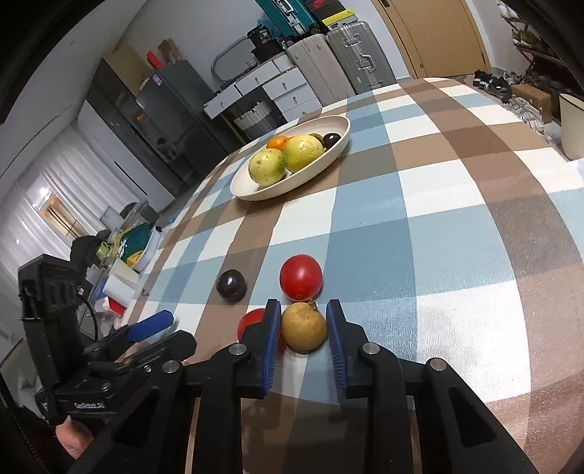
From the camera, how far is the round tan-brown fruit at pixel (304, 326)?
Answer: 12.0 centimetres
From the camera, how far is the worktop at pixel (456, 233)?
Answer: 12.7 centimetres
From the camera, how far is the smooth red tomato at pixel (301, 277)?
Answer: 14.6 centimetres
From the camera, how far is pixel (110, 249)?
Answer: 111.0 centimetres
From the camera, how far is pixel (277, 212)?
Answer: 25.6 centimetres
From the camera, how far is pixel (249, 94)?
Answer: 166.9 centimetres
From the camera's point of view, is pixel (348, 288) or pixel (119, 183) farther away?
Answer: pixel (119, 183)
